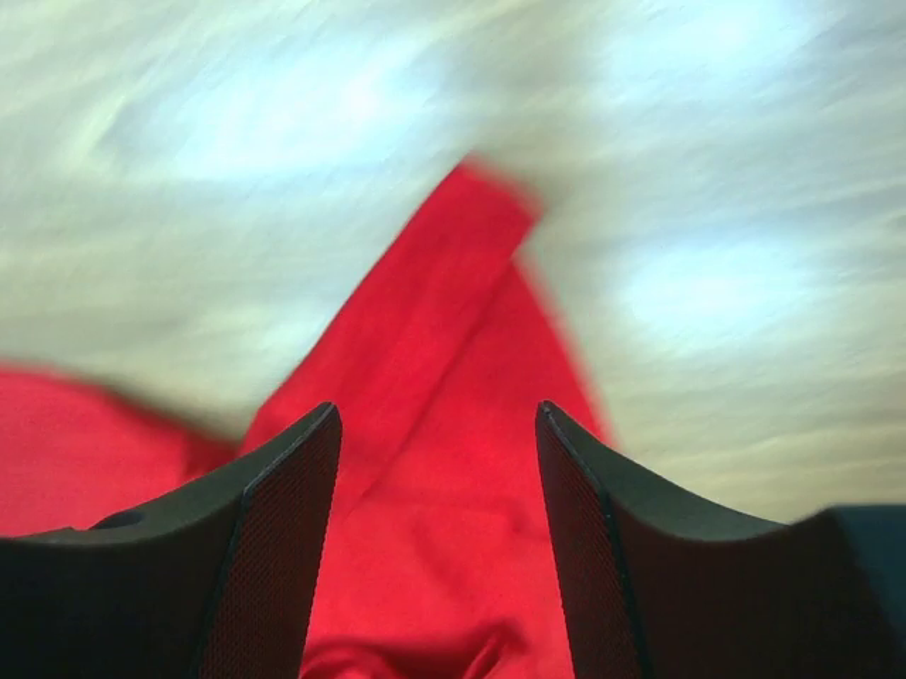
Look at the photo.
the red cloth at (439, 360) distance from lens: 8.6 inches
